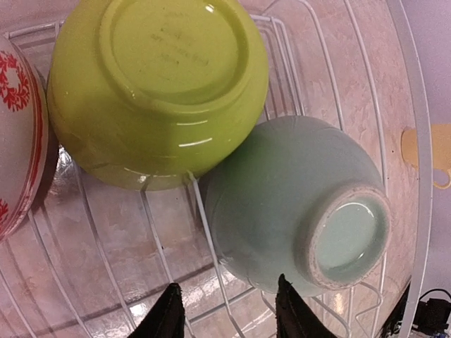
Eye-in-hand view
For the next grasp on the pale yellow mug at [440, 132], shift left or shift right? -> right
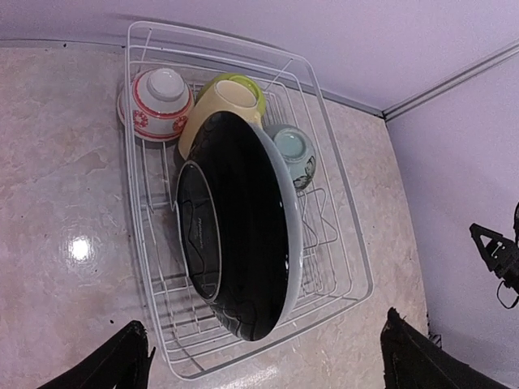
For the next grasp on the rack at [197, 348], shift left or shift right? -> left
